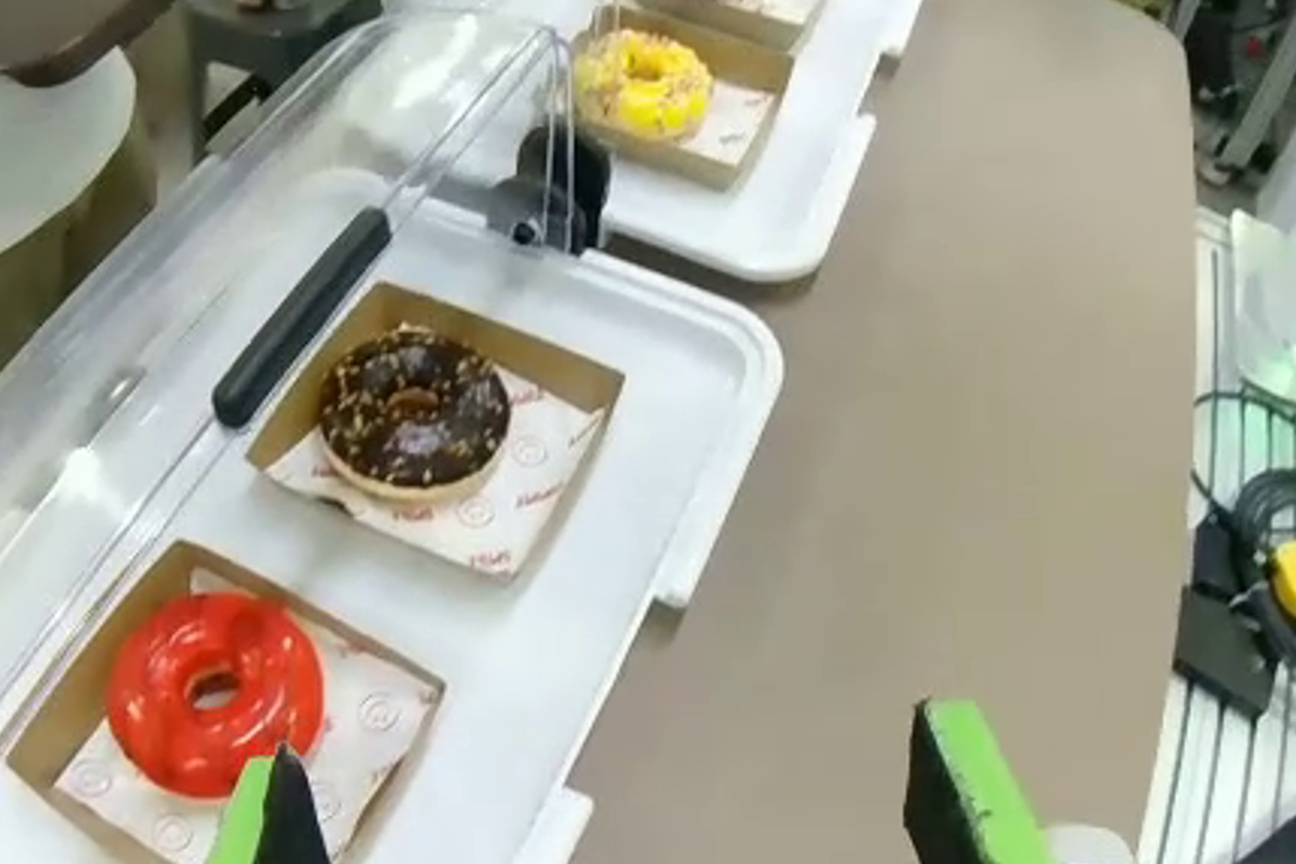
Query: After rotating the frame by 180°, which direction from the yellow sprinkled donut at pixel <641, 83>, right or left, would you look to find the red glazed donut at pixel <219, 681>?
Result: right
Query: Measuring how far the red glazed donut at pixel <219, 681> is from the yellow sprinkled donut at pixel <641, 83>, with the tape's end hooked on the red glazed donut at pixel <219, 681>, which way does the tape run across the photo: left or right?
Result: right
